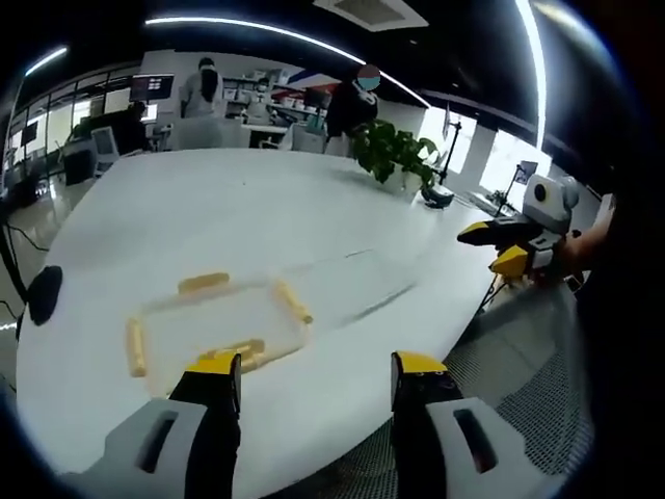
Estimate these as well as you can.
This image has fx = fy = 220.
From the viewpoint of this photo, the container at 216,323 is 204 mm away.
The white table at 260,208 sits 451 mm from the camera.
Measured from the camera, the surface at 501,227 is 225 mm away.
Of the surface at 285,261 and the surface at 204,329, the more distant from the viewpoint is the surface at 285,261.
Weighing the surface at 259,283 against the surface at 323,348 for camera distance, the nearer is the surface at 323,348.
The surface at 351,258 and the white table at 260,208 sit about 226 mm from each other.
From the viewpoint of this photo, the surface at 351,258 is 375 mm away.
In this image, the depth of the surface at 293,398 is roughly 161 mm.
